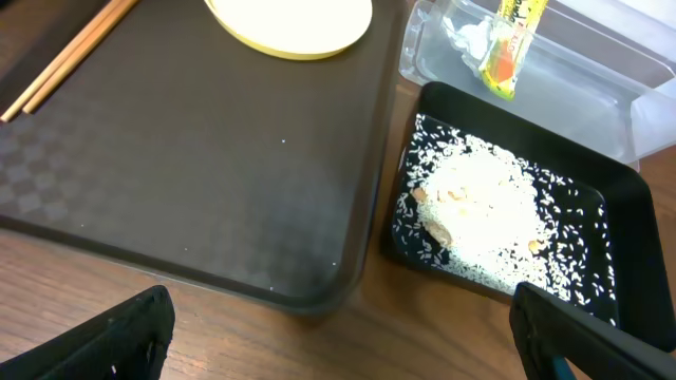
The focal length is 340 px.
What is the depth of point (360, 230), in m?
0.291
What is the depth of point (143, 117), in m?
0.283
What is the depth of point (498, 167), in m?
0.363
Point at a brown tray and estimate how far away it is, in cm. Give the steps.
Location: (211, 190)
Opposite edges: (48, 100), (381, 162)
Apparent span = √((381 − 48)² + (162 − 100)²) = 339 px
Physical span ≈ 28.1 cm
Depth = focal length × physical span / apparent span = 340 × 28.1 / 339 = 28.2 cm
